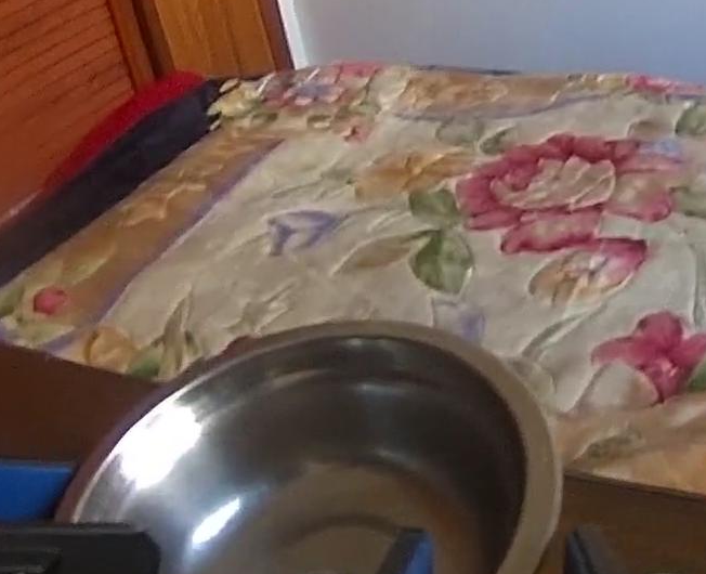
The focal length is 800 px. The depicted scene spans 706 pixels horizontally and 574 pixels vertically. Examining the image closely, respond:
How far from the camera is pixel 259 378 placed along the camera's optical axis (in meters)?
0.20

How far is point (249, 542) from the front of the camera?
186 millimetres

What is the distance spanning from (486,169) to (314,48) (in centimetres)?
144.0

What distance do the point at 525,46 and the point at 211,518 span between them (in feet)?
6.19

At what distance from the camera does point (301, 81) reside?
1.32m

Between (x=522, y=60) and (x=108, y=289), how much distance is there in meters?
1.37

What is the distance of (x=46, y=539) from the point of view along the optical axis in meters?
0.17

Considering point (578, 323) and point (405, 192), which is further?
point (405, 192)

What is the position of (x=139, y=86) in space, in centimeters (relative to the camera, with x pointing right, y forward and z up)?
(-35.2, 124.5, 32.4)

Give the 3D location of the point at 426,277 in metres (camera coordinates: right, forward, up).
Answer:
(0.073, 0.806, 0.009)

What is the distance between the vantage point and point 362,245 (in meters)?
0.89

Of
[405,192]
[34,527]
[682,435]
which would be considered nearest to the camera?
[34,527]

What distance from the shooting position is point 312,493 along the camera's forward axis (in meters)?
0.19

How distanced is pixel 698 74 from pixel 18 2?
1.43m

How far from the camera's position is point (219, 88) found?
131.5 cm

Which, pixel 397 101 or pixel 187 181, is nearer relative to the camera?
pixel 187 181

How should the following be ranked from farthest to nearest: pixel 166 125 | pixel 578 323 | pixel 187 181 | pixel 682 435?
pixel 166 125, pixel 187 181, pixel 578 323, pixel 682 435

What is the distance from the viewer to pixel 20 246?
3.252 feet

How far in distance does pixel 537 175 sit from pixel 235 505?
799 mm

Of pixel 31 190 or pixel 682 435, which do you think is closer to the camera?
pixel 682 435

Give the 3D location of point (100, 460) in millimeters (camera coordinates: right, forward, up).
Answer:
(-61, 182, -40)

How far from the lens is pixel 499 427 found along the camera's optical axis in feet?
0.53

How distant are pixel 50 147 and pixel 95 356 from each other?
1.489 feet
